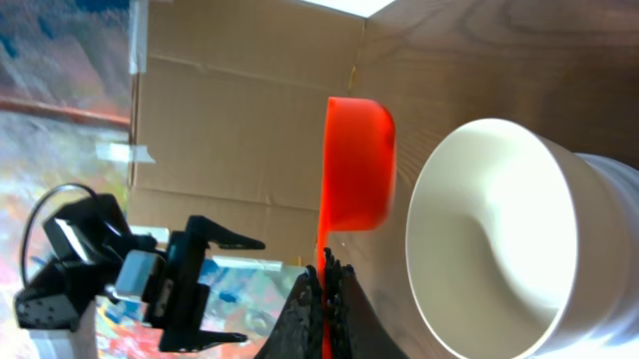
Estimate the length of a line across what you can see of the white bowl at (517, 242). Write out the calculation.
True span ≈ 15.9 cm
Edge pixels: (406, 238), (628, 238)
Span in pixels = 628 - 406 = 222 px
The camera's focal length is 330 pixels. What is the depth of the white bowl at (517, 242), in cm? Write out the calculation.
Depth = focal length · true span / span in pixels = 330 · 15.9 / 222 = 23.6 cm
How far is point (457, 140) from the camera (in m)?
0.265
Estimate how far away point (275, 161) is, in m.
1.005
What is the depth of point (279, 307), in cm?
117.2
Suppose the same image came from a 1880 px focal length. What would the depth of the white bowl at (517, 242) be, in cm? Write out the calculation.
Depth = focal length · true span / span in pixels = 1880 · 15.9 / 222 = 134.6 cm
